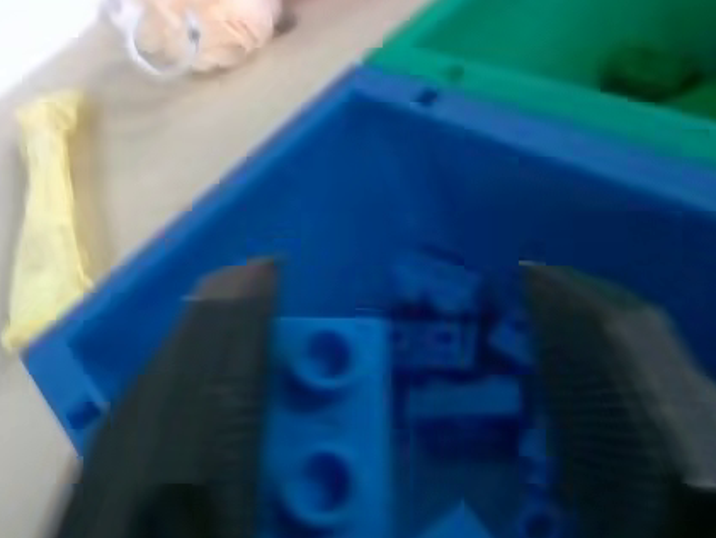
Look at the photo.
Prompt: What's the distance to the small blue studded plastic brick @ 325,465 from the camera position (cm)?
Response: 9.0

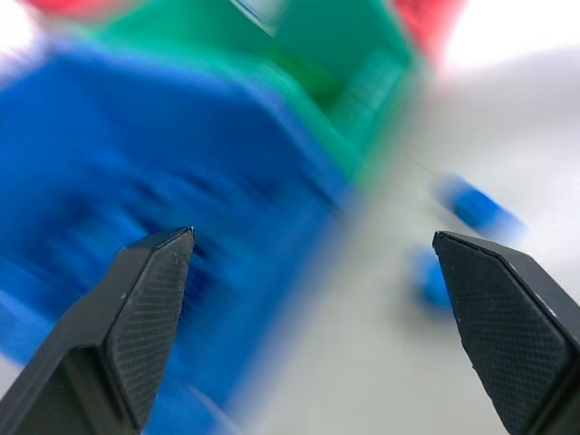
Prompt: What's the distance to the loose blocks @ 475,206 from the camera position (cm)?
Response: 18.6

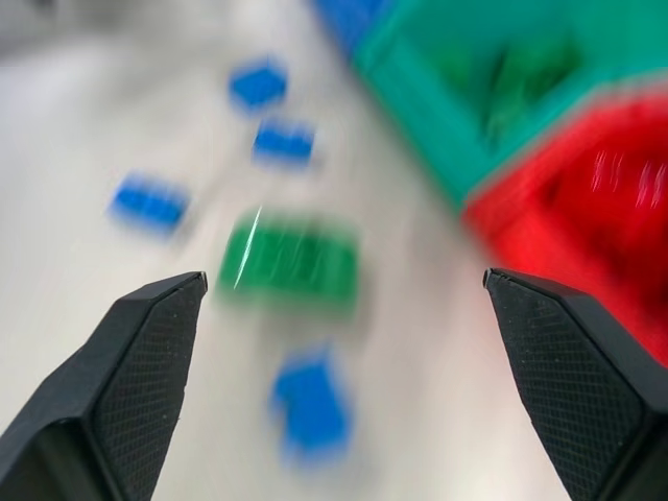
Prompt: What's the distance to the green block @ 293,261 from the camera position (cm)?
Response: 18.2

